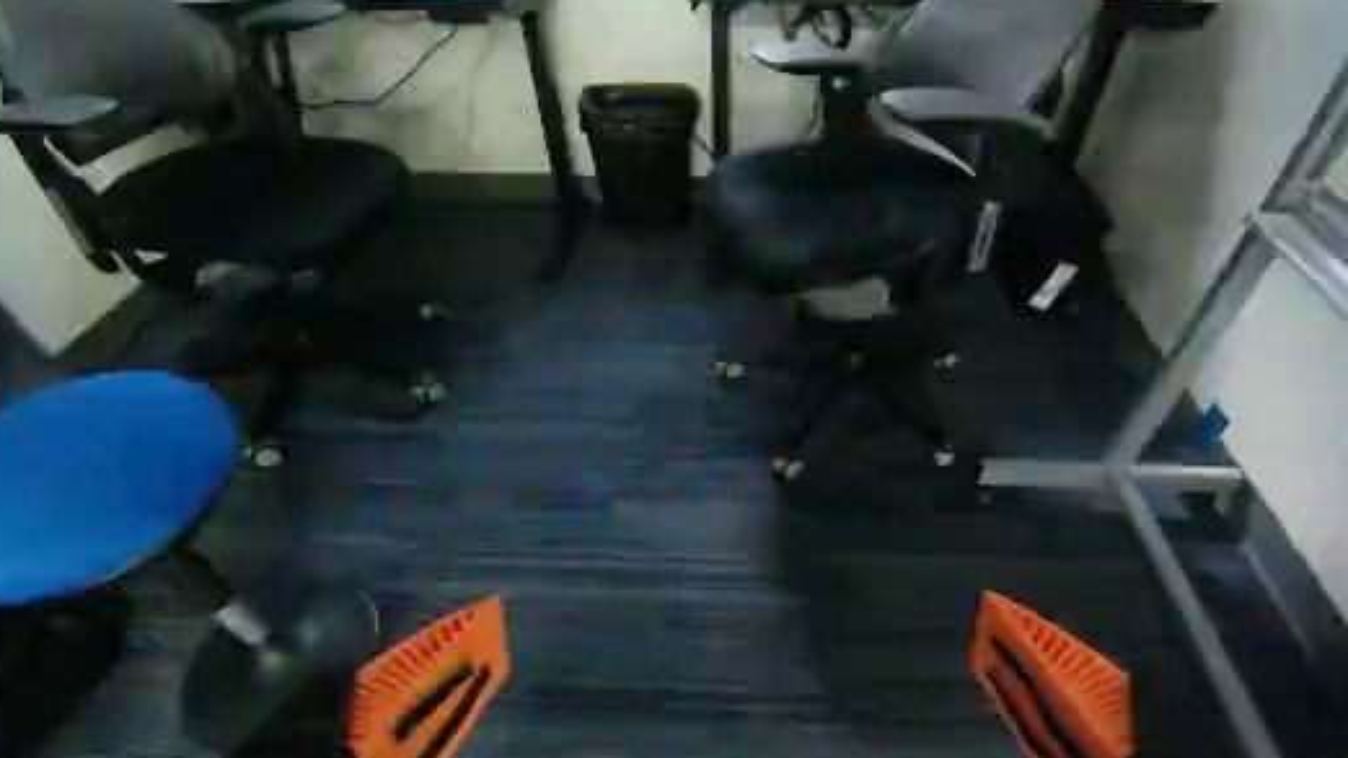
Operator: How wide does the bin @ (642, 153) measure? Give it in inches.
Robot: I'd say 12.1in.
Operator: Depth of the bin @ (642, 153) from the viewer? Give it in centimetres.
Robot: About 195.7cm from the camera.
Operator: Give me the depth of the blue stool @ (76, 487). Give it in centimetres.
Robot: Around 65.8cm.
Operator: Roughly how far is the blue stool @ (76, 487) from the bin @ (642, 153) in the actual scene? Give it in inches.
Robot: Best guess: 67.4in.
